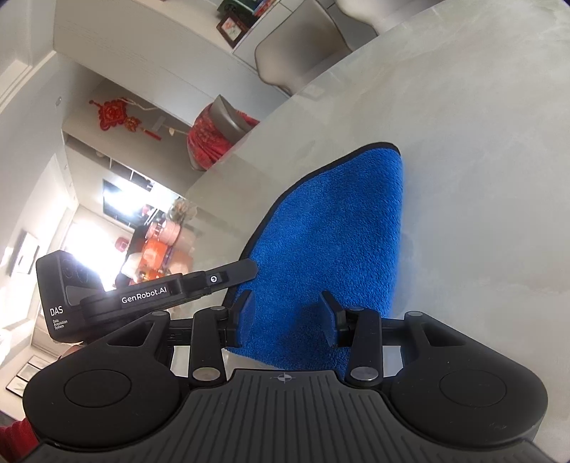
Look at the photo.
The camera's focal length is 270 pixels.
From the camera's viewpoint, the closer of the spot at pixel x=232, y=326 and the spot at pixel x=480, y=250 is the spot at pixel x=232, y=326.
The image puts the spot at pixel x=124, y=120 at a depth of 103.8 inches.
From the camera's viewpoint, the farther of the spot at pixel x=147, y=166 and the spot at pixel x=447, y=321 is the spot at pixel x=147, y=166.
The spot at pixel x=357, y=76 is at a depth of 14.4 inches.
The vector from the spot at pixel x=147, y=166 to the spot at pixel x=480, y=250 has a length of 131.8 inches.
Between the spot at pixel x=232, y=326 and the spot at pixel x=447, y=321, the distance is 5.0 inches.
In this image, the depth of the spot at pixel x=206, y=54 is roughly 47.5 inches.
